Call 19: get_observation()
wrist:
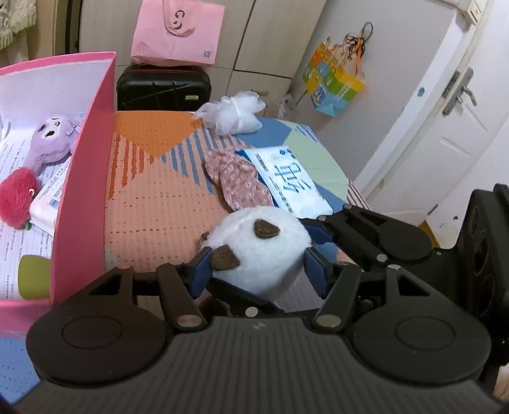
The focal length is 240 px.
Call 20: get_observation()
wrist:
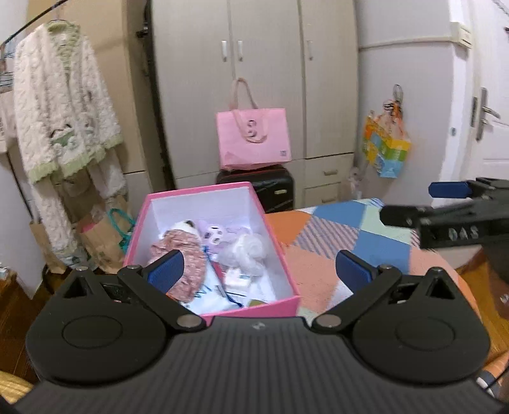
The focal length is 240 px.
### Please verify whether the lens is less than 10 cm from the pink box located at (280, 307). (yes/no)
No.

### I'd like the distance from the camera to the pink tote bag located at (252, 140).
103.2 cm.

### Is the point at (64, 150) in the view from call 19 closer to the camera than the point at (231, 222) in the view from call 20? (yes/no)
Yes.

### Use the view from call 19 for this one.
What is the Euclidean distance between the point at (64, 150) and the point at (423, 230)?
189.2 cm.

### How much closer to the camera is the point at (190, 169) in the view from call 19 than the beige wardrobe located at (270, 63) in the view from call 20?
72.5 cm.

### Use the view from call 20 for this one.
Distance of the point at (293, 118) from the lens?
115.8 cm.

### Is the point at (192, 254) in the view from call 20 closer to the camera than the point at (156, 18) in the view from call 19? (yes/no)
Yes.

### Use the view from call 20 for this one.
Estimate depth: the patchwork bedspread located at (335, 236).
47.2 cm.

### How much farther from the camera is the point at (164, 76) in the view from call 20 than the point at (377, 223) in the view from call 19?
73.9 cm.

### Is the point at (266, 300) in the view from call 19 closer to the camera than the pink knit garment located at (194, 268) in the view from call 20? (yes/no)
Yes.

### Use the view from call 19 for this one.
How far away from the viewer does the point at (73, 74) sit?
19.8 cm.

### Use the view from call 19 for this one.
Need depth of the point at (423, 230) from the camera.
140.3 cm.

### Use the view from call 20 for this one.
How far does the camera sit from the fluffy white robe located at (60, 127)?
61.4 cm.

